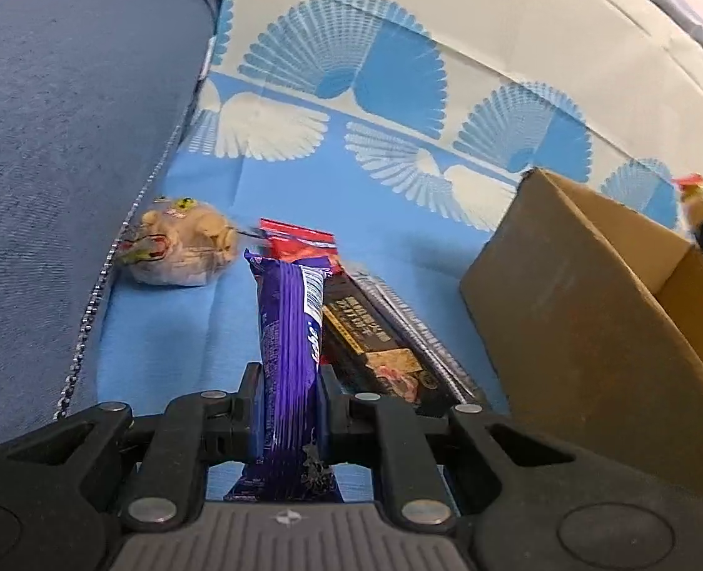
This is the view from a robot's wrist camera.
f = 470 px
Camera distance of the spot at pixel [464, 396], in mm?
282
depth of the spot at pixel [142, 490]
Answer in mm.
60
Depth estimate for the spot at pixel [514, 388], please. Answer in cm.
31.5
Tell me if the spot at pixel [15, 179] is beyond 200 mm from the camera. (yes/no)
no
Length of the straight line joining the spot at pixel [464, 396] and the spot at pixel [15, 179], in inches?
10.3
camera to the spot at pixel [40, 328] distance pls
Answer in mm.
124
